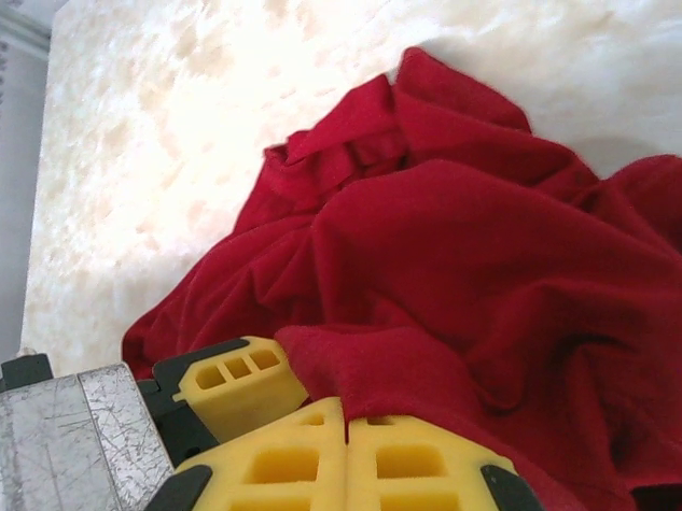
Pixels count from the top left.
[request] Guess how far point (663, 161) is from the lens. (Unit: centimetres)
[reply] Approximately 17.2 centimetres.
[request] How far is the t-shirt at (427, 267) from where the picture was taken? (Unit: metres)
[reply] Approximately 0.214 metres.
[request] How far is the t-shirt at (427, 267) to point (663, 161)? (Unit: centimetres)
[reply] Approximately 10.7 centimetres.
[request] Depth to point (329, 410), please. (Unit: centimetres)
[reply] Approximately 8.3 centimetres.
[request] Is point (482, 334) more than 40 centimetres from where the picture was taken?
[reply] No.
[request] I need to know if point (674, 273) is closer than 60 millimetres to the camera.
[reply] No.
